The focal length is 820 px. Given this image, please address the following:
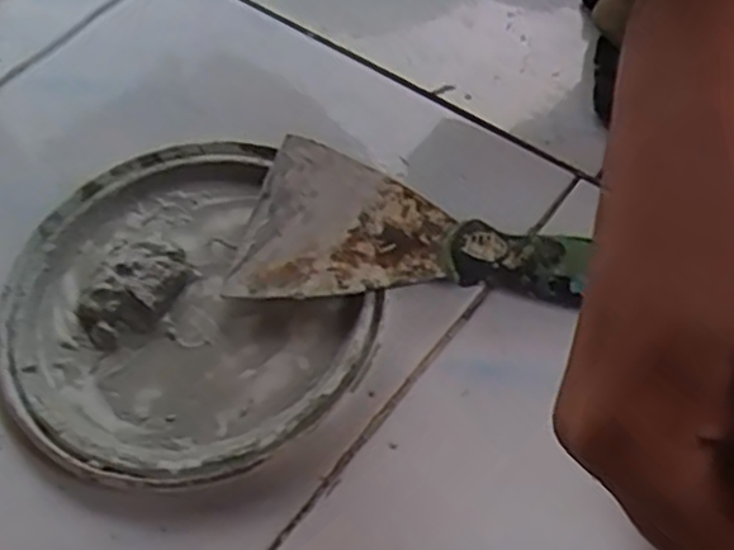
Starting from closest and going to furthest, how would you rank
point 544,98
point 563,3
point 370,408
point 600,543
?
point 600,543 → point 370,408 → point 544,98 → point 563,3

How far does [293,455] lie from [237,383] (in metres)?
0.045

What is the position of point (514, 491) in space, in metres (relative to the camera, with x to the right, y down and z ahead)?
(0.059, 0.086, 0.326)

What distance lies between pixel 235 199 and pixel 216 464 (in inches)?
5.49

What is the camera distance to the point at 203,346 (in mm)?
372

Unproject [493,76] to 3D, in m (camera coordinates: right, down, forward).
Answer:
(0.080, -0.125, 0.513)

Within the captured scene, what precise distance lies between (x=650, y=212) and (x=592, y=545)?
0.179 m

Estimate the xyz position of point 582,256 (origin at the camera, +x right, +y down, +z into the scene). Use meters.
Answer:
(0.094, -0.008, 0.354)

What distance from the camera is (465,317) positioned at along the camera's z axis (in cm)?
37.5

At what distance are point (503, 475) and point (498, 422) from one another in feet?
0.075

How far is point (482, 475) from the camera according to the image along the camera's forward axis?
1.092ft

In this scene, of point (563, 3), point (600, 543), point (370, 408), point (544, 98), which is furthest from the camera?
point (563, 3)

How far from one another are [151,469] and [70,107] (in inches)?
12.17

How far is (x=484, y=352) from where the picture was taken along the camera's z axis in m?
0.364

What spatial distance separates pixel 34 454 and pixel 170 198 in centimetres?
13.9

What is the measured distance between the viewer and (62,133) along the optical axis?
564 millimetres

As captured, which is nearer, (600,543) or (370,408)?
(600,543)

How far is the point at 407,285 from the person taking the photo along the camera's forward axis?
36.9 centimetres

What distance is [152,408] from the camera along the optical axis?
358 mm

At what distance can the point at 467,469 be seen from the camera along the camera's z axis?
336 millimetres

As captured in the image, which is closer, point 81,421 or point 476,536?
point 476,536

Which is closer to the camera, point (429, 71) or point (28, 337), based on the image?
point (28, 337)

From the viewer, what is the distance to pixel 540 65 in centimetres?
51.6
